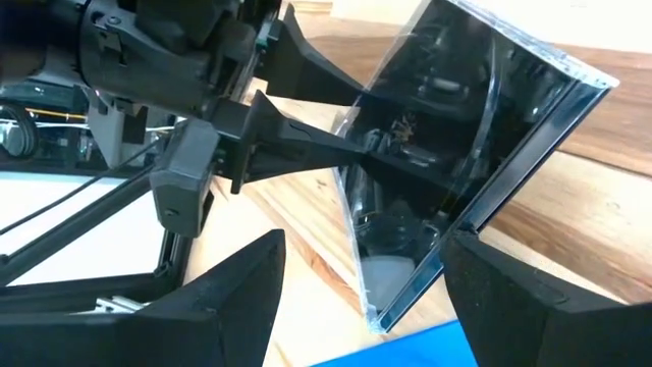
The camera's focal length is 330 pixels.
what's the real distance the spot at pixel column 617, row 158 to the spot at pixel column 374, row 64
Give it in inches. Leave out the unit. 6.3
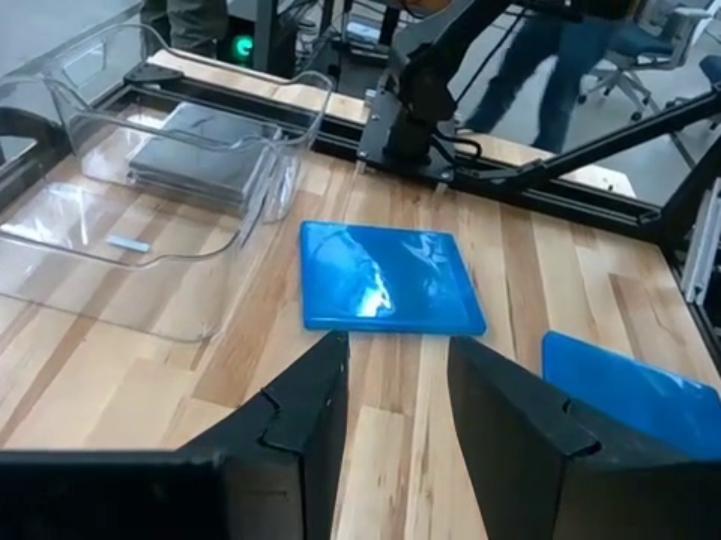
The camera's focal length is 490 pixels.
what's the real distance the spot at pixel column 138, row 183 to the spot at pixel column 624, row 239
Give it in inches. Leave out the unit. 24.4
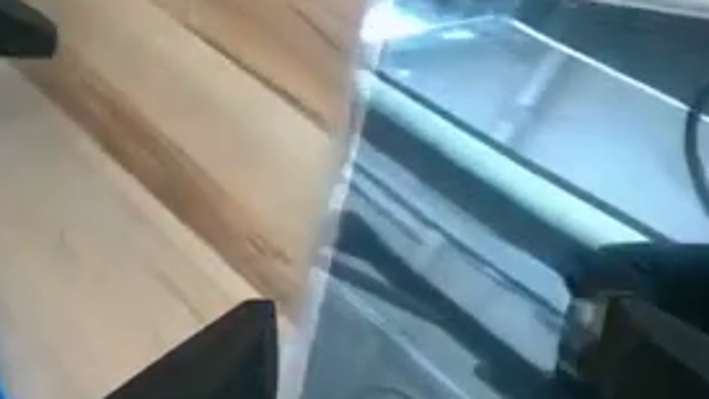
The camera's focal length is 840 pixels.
what's the real distance the spot at pixel column 280, row 294 to the spot at pixel column 555, row 19
Give it in inches. Leave out the unit. 3.7
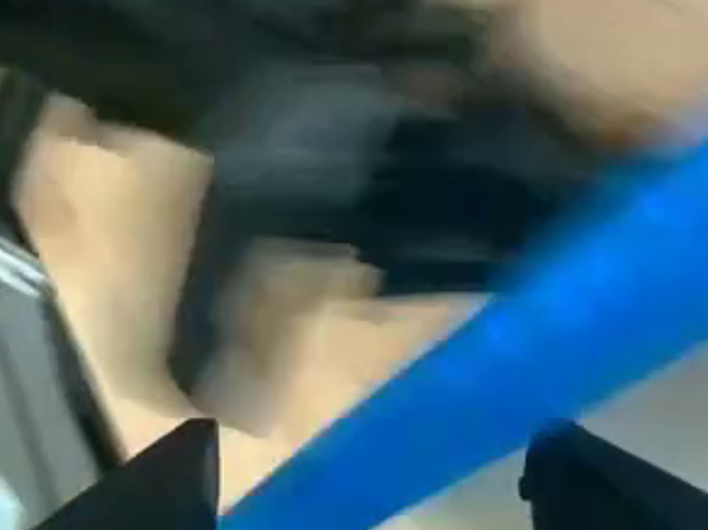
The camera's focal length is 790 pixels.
what's the real distance the spot at pixel column 363, row 339 to the spot at pixel column 631, row 13
Give it in inches. Leave out the unit. 5.2
